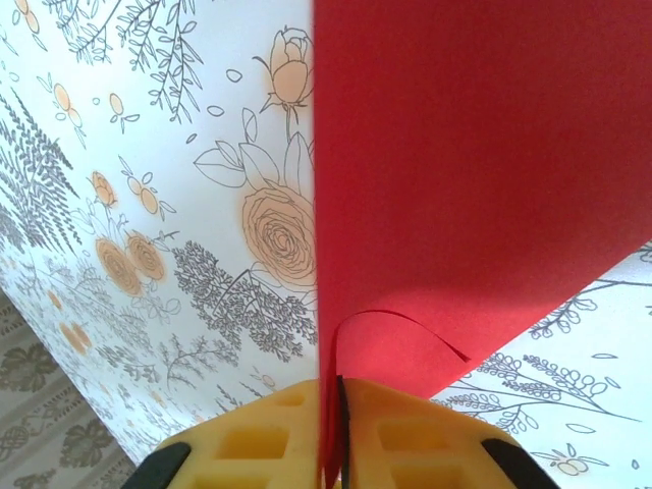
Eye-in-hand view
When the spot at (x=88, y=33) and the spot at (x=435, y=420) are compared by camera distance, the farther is the spot at (x=88, y=33).
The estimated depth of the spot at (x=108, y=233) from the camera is 221 millimeters.
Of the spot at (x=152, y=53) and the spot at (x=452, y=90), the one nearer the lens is the spot at (x=452, y=90).
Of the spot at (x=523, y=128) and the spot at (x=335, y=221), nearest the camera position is the spot at (x=523, y=128).
